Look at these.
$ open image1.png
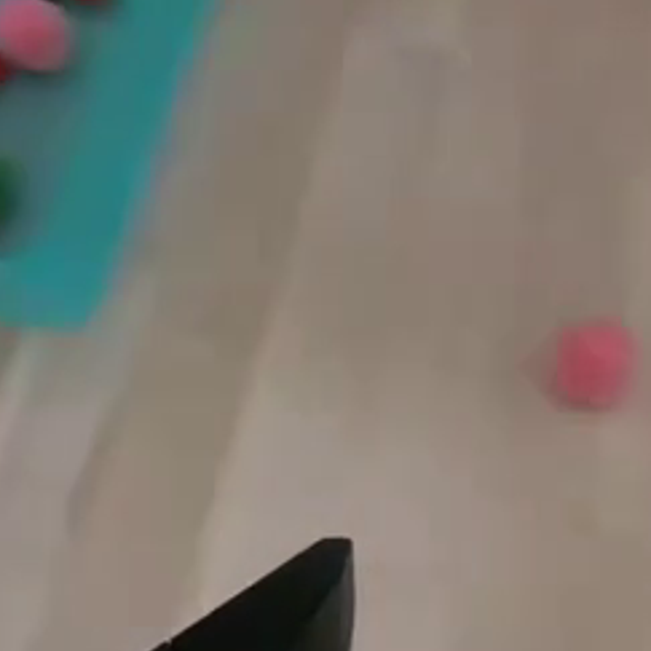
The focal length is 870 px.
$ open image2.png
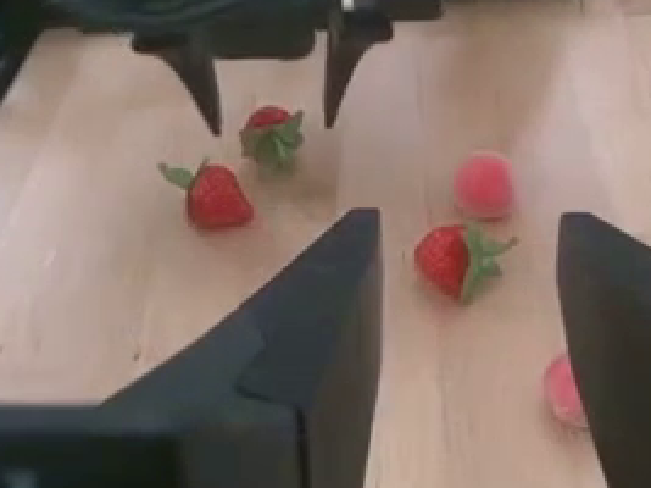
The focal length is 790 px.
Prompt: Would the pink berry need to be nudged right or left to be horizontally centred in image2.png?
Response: Left

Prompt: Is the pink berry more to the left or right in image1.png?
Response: Right

